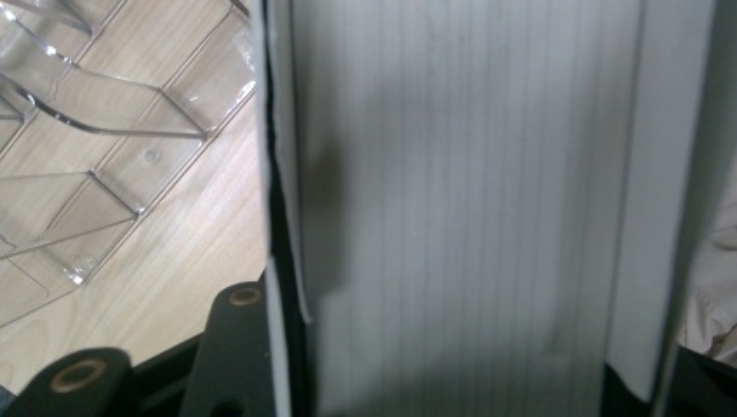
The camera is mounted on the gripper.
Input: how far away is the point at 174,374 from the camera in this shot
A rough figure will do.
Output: 7 centimeters
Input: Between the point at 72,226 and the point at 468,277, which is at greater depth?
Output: The point at 72,226
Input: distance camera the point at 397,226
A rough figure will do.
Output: 6 centimeters
